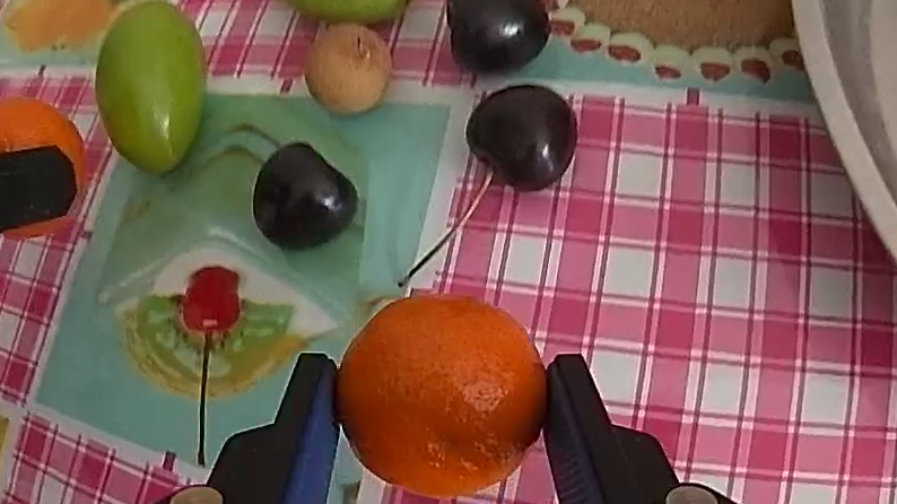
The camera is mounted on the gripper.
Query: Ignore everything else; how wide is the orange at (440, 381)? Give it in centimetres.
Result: Approximately 3.5 centimetres.
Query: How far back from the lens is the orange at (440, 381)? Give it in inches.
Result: Approximately 4.1 inches.
